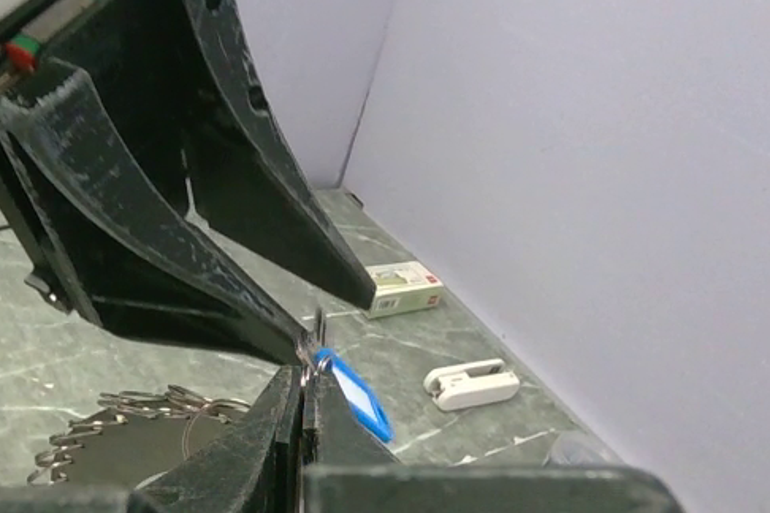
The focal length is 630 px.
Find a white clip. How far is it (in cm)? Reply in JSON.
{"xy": [484, 382], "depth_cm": 64.4}
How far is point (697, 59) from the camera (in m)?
0.556
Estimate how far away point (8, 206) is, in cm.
17.5
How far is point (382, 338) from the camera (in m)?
0.701
